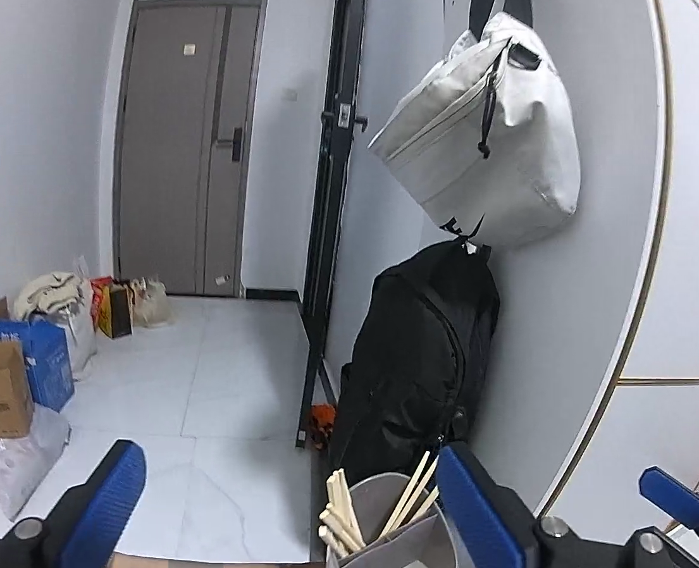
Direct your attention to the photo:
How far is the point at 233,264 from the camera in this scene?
2437 millimetres

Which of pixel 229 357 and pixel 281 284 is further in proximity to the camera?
pixel 281 284

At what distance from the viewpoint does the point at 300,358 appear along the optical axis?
1.784 m

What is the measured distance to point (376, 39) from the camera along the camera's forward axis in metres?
1.122

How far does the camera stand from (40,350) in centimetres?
92.8

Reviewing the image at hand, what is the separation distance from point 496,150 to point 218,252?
88.65 inches

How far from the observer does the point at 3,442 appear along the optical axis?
0.671 m

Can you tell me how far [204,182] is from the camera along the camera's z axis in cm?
224.8

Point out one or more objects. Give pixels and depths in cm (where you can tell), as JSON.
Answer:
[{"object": "hanging grey bag", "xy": [486, 140]}, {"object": "black pole", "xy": [331, 229], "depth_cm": 97.5}, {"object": "black backpack", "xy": [417, 355], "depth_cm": 47.8}]

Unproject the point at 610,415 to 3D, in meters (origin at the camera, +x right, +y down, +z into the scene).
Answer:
(0.310, 0.133, 0.360)

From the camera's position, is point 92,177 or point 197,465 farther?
point 92,177

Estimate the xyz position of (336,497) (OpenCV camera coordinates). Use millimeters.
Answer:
(-6, 149, 245)

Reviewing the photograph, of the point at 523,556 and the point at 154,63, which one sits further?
the point at 154,63

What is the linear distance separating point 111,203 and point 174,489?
1907mm

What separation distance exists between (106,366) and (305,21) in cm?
229.1

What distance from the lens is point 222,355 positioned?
169.2 centimetres

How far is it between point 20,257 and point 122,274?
1137mm

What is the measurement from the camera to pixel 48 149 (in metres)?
1.301
